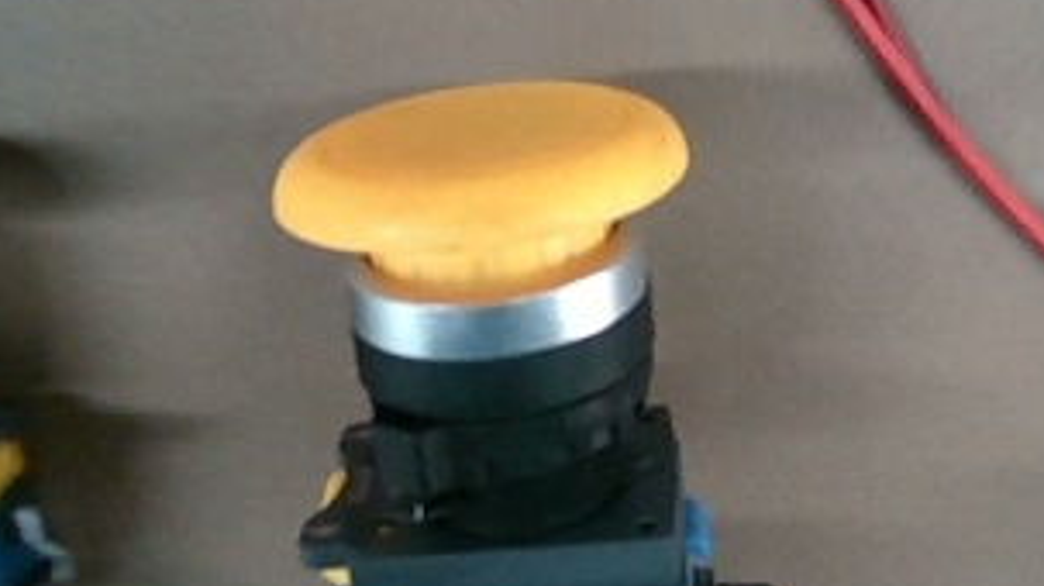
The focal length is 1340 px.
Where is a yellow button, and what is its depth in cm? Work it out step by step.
Location: (473, 194)
Edge pixels: (277, 191), (666, 191)
Apparent size = 666 - 277 = 389 px
Physical size ≈ 3.7 cm
Distance from the camera = focal length · physical size / apparent size = 1340 · 3.7 / 389 = 12.7 cm
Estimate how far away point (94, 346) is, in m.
0.171
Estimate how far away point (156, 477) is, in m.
0.175
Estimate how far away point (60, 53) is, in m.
0.162
